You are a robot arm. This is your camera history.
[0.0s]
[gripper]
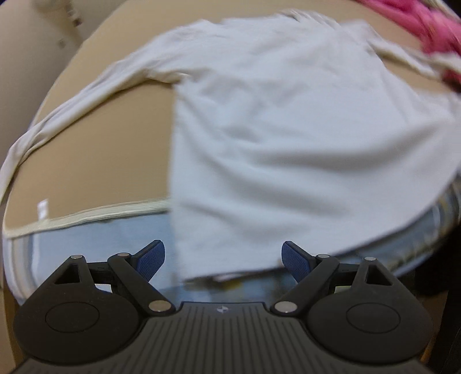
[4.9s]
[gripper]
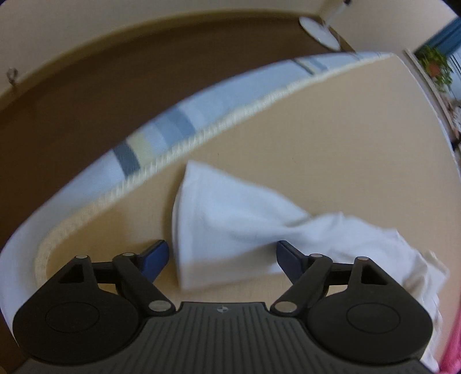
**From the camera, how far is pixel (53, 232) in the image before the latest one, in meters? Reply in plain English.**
The camera sees pixel (53, 232) in the image before the latest one at a depth of 0.241 meters.

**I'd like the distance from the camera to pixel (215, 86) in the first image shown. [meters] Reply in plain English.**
The z-distance from the camera to pixel (215, 86) in the first image shown is 0.247 meters.

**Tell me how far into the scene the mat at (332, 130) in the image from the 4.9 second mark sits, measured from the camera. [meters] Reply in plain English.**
The camera is separated from the mat at (332, 130) in the image from the 4.9 second mark by 0.255 meters.

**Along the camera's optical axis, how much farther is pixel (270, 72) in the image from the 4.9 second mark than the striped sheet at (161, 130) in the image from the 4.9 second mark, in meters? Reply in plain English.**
The range offset of pixel (270, 72) in the image from the 4.9 second mark beyond the striped sheet at (161, 130) in the image from the 4.9 second mark is 0.065 meters.

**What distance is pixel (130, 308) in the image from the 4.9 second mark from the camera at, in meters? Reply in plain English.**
Pixel (130, 308) in the image from the 4.9 second mark has a depth from the camera of 0.055 meters.

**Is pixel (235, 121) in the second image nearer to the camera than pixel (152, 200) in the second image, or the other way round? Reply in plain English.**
Between pixel (152, 200) in the second image and pixel (235, 121) in the second image, the one closer to the camera is pixel (152, 200) in the second image.

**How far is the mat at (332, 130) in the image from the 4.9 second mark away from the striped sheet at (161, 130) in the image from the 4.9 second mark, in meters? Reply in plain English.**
The straight-line distance between the mat at (332, 130) in the image from the 4.9 second mark and the striped sheet at (161, 130) in the image from the 4.9 second mark is 0.216 meters.

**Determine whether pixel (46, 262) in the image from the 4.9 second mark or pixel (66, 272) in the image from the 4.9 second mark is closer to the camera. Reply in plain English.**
Looking at pixel (46, 262) in the image from the 4.9 second mark and pixel (66, 272) in the image from the 4.9 second mark, what sits nearer the lens is pixel (66, 272) in the image from the 4.9 second mark.

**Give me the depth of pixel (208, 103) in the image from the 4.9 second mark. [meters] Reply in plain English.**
Relative to the camera, pixel (208, 103) in the image from the 4.9 second mark sits at a depth of 0.202 meters.

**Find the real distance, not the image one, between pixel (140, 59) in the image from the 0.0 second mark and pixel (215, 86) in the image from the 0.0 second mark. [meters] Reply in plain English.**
The distance separating pixel (140, 59) in the image from the 0.0 second mark and pixel (215, 86) in the image from the 0.0 second mark is roughly 0.232 meters.

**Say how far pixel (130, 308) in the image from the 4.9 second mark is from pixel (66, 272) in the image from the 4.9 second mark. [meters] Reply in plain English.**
The estimated distance from pixel (66, 272) in the image from the 4.9 second mark to pixel (130, 308) in the image from the 4.9 second mark is 0.042 meters.

